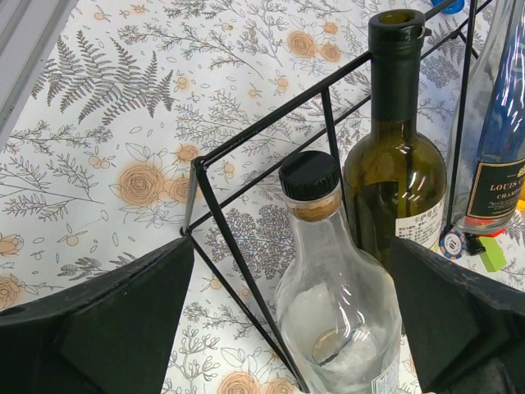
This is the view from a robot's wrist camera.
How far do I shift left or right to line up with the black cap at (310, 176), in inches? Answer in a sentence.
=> It's 0.3 inches to the right.
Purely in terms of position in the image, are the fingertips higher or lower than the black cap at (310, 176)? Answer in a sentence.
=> In the image, the fingertips appear lower than the black cap at (310, 176).
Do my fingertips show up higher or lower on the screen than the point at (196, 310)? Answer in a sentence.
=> The fingertips are higher in the photo.
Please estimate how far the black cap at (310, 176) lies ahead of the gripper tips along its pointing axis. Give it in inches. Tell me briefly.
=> Roughly 1.2 inches.
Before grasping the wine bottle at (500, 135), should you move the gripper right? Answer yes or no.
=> yes
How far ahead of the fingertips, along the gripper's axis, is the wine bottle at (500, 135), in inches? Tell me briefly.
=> 7.2 inches.
